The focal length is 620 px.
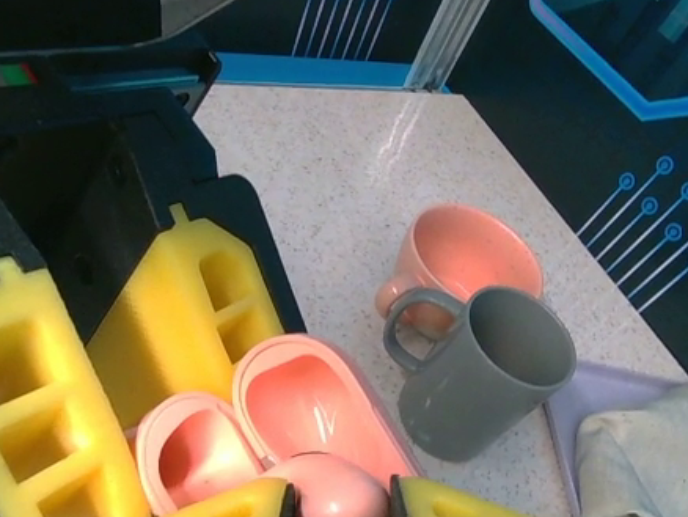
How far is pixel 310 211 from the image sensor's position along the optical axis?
58.0 centimetres

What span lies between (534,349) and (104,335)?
0.35m

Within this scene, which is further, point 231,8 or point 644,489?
point 231,8

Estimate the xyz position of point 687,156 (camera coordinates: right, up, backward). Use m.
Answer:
(0.334, 0.099, -0.606)

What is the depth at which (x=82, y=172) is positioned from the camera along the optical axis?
0.11 meters

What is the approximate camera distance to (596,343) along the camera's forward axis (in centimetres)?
59.8

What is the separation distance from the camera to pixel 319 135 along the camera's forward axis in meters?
0.67

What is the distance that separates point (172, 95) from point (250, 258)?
0.113 feet

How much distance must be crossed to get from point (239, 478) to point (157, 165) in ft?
0.18

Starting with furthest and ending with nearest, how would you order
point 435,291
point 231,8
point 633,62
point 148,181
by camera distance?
1. point 231,8
2. point 633,62
3. point 435,291
4. point 148,181

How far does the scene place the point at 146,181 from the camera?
0.10 meters

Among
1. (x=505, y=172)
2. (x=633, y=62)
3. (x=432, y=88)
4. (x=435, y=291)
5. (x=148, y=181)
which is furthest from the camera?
(x=432, y=88)

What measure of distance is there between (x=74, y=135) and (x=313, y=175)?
1.711 ft

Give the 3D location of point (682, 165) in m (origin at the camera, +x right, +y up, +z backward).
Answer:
(0.333, 0.091, -0.611)

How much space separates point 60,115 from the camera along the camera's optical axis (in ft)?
0.32

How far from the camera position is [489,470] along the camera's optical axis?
1.496 feet

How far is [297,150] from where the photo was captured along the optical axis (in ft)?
2.09

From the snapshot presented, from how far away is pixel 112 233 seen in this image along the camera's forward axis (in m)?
0.11

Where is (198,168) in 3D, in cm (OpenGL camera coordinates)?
(-2.7, 1.6, -11.4)

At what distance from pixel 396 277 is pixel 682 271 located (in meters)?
0.34

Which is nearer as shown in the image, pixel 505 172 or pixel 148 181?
pixel 148 181

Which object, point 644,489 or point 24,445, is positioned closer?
point 24,445

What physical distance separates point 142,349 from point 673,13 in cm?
65.9
